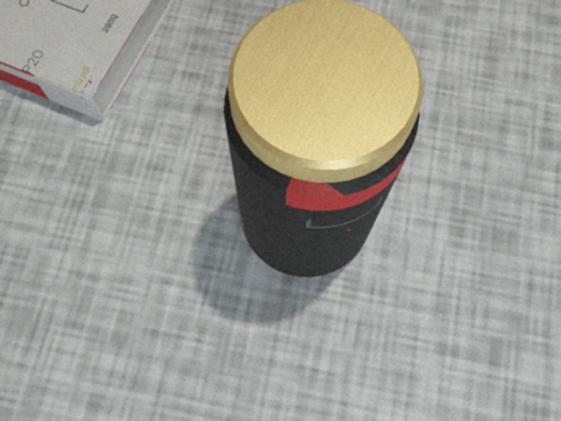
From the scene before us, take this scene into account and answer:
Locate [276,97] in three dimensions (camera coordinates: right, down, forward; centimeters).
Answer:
(-0.1, -3.7, 19.8)

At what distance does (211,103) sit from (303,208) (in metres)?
0.162

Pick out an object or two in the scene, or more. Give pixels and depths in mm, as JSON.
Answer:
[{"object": "jar", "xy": [318, 130], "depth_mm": 194}]

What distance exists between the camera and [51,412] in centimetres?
30.2

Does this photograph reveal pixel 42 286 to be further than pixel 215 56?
No

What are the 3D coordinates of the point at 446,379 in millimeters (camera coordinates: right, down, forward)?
(85, 86, 309)

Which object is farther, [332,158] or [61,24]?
[61,24]

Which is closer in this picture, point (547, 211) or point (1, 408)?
point (1, 408)

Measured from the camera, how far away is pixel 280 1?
0.386 metres

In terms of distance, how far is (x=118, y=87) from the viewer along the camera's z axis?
1.189ft

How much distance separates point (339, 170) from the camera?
19.3 cm

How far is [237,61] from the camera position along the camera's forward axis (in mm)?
202

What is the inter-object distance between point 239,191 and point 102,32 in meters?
0.154

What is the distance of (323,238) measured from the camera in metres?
0.253

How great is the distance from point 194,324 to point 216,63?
0.521 ft

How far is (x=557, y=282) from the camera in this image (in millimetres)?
326

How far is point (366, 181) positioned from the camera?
0.208 m

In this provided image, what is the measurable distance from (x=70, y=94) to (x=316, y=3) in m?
0.181
